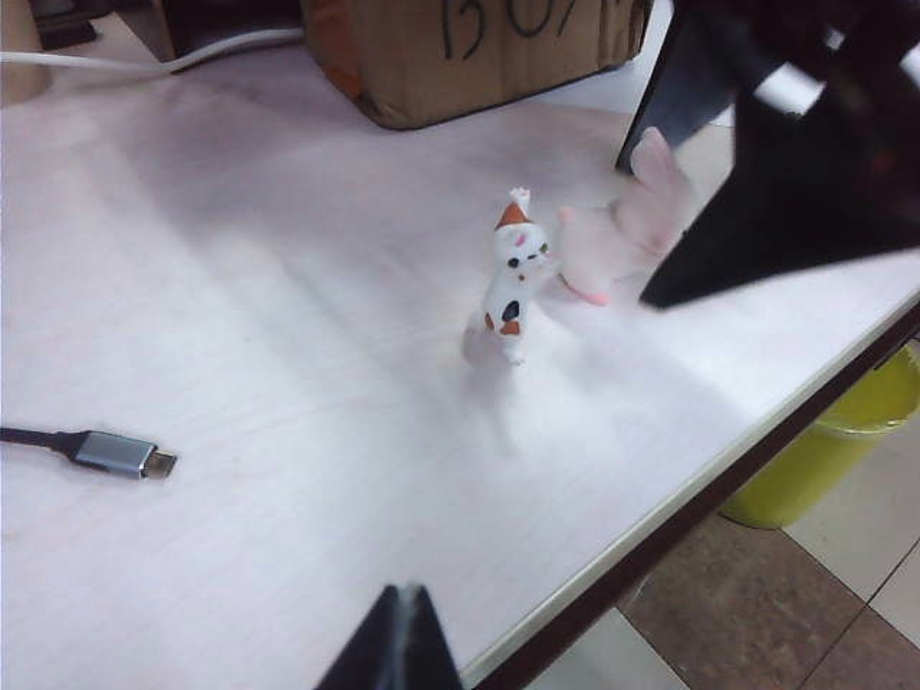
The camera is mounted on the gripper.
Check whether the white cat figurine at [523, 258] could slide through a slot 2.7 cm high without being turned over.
no
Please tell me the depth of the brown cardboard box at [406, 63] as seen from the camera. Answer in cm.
32.3 cm
